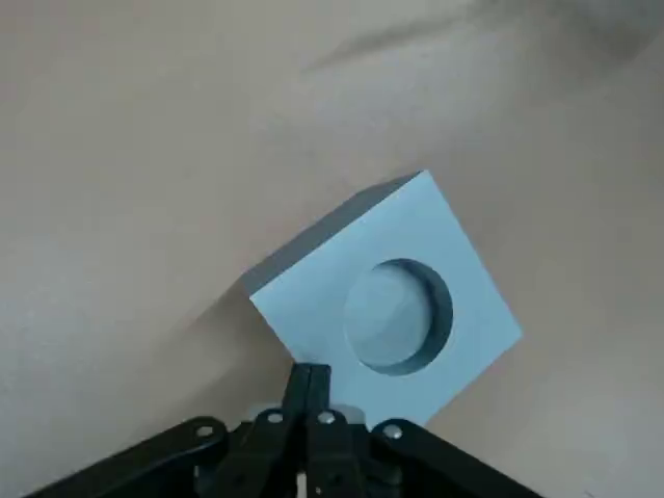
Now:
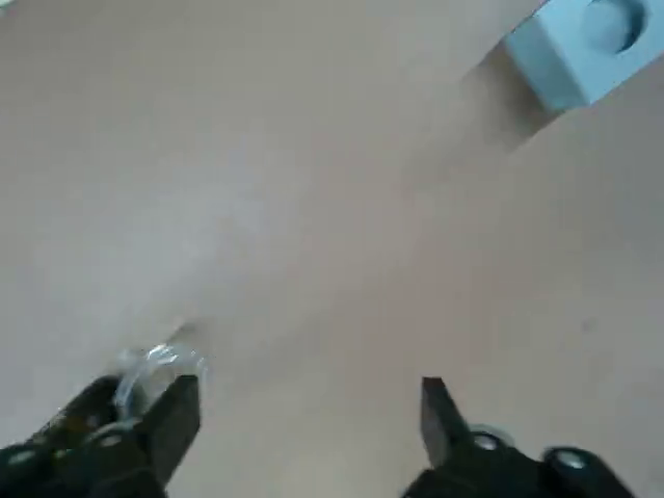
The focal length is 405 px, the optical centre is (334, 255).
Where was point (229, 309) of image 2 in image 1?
out of view
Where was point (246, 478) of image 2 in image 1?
out of view
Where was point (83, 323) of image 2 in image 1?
out of view
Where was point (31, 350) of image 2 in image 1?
out of view
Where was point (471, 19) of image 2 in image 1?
[152, 253]
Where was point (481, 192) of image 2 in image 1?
out of view
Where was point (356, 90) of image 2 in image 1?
out of view
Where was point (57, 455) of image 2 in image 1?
on the gripper
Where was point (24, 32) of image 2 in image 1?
out of view
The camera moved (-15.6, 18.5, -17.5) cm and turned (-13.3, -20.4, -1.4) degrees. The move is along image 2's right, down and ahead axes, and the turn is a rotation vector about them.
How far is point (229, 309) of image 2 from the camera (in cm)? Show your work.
Match in image 1: out of view, so can't triangulate
Depth by eye ~ 53.1 cm
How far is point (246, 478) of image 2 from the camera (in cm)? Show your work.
Match in image 1: out of view, so can't triangulate
Depth by eye ~ 61.3 cm
